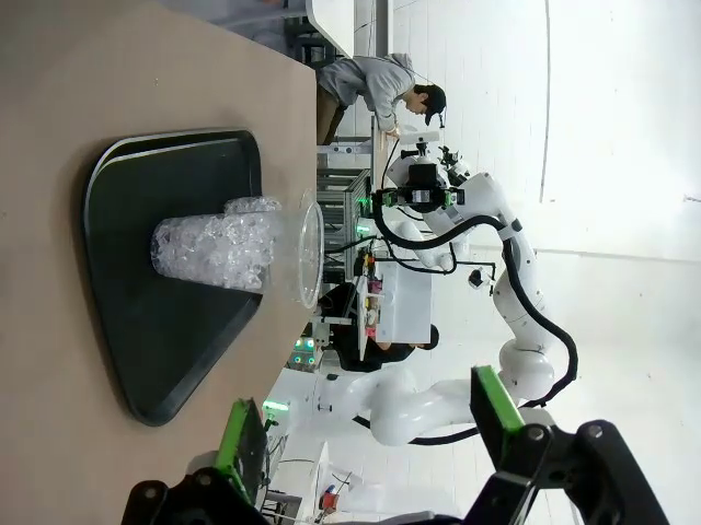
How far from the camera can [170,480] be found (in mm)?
356

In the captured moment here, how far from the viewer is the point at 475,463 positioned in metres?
2.726

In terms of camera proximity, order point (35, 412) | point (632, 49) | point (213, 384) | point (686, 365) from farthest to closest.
point (686, 365) > point (632, 49) > point (213, 384) > point (35, 412)

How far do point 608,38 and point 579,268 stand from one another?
2600mm

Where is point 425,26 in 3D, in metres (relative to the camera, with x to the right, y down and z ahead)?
(0.749, -2.438, 3.427)

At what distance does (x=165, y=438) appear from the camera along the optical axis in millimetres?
359

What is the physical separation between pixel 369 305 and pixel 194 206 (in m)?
2.539

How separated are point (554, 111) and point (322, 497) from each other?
13.112 feet

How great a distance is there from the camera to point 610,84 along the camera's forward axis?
10.660 feet

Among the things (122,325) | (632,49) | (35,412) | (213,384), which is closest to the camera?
(35,412)

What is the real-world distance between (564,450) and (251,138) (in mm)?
517

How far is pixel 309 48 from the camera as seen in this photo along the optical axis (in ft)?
9.621

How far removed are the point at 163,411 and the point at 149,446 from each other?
40 millimetres

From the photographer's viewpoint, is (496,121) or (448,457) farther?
(496,121)

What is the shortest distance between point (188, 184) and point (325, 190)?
2.128 m

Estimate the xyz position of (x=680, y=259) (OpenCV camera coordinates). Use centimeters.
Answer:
(405.7, -11.6, 367.5)

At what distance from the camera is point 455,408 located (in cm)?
86.3

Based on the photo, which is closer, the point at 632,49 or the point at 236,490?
the point at 236,490

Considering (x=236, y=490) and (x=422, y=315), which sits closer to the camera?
(x=236, y=490)

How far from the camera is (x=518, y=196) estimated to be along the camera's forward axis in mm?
3887

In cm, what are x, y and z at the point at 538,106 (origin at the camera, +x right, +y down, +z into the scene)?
(191.9, -166.8, 352.2)

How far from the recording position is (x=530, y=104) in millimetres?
3531

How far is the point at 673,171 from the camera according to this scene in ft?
11.070
